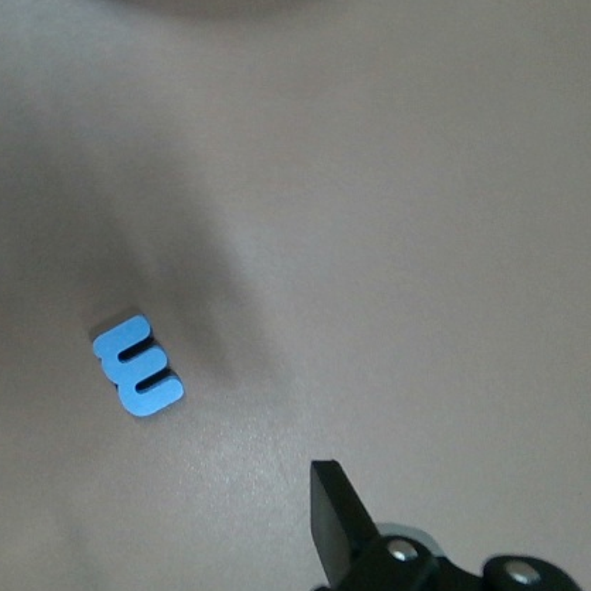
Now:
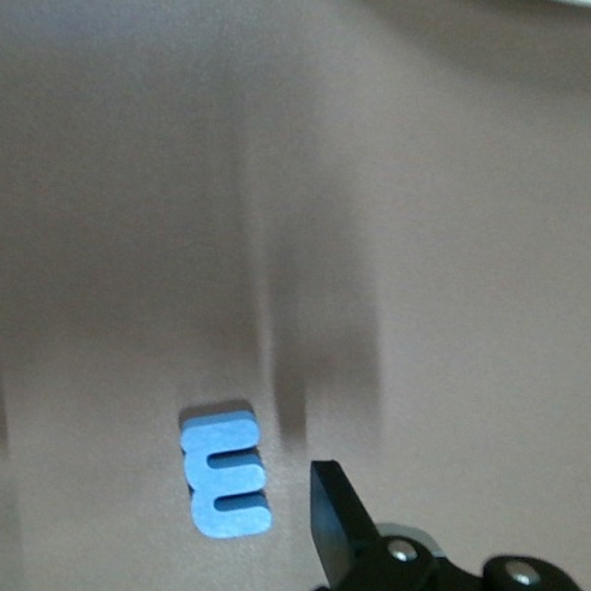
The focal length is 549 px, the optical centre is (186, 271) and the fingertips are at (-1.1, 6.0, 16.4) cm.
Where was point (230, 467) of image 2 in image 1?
[137, 357]
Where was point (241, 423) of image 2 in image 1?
[132, 321]
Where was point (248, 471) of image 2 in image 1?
[151, 355]
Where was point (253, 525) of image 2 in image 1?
[171, 395]
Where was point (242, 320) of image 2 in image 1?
[111, 248]
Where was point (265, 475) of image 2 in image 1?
[165, 354]
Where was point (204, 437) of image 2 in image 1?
[111, 342]
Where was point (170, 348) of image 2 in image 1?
[65, 287]
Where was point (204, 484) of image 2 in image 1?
[123, 377]
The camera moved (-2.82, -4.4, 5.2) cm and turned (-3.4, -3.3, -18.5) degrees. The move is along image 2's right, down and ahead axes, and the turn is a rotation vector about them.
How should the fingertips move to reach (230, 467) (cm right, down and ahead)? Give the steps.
Match in image 1: (137, 357)
Lens distortion: small
Without the rotation = (137, 357) rotated by (3.4, 3.3, 18.5) degrees = (149, 309)
Shift in y = 309 - 467 = -158 px
Pixels from centre = 309 - 271 = 38 px
Depth = (focal length * move down - pixels from centre * move ahead) / shift = (549 * (-4.4) - 38 * 5.2) / (-158) = (-2415.6 - 197.6) / (-158) = -2613.2 / (-158) = 16.5 cm
Right of the camera = (x - centre x) * depth / focal length = (230 - 186) * 16.5 / 549 = 1.3 cm
Down from the camera = (y - centre y) * depth / focal length = (467 - 271) * 16.5 / 549 = 5.9 cm
From the fingertips = (right, down, depth) - fingertips = (1.3, 5.9, 16.5) - (-1.1, 6.0, 16.4) = (2.4, -0.1, 0.1) cm
Would closing now pinch that exact spot? maybe
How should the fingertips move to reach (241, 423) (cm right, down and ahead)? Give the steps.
Match in image 1: (132, 321)
Lens distortion: small
Without the rotation = (132, 321) rotated by (3.4, 3.3, 18.5) degrees = (156, 274)
Shift in y = 274 - 423 = -149 px
Pixels from centre = 274 - 271 = 3 px
Depth = (focal length * move down - pixels from centre * move ahead) / shift = (549 * (-4.4) - 3 * 5.2) / (-149) = (-2415.6 - 15.6) / (-149) = -2431.2 / (-149) = 16.3 cm
Right of the camera = (x - centre x) * depth / focal length = (241 - 186) * 16.3 / 549 = 1.6 cm
Down from the camera = (y - centre y) * depth / focal length = (423 - 271) * 16.3 / 549 = 4.5 cm
From the fingertips = (right, down, depth) - fingertips = (1.6, 4.5, 16.3) - (-1.1, 6.0, 16.4) = (2.7, -1.5, -0.1) cm
Would closing now pinch that exact spot? maybe
